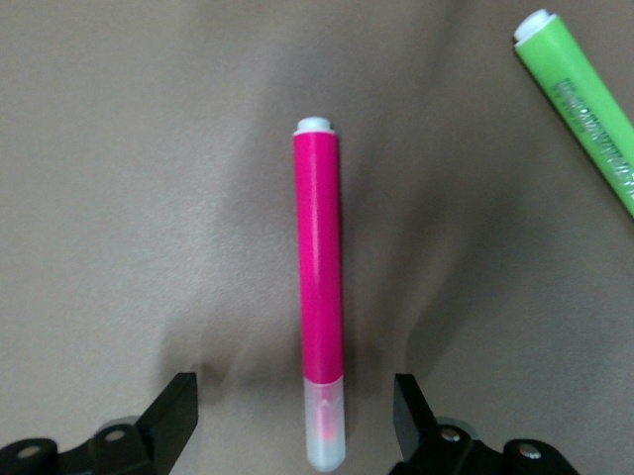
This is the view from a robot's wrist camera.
- Please tell me the depth of the pink marker as seen from the camera. Report lengths in cm. Roughly is fine.
- 14 cm
- What's the distance to the point at (394,304) from the camera position, in cm? Roughly is fine.
- 15 cm
- At what distance from the camera does the point at (421,78) appear, in cm? Roughly is fine.
- 14 cm
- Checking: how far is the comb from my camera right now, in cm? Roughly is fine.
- not visible
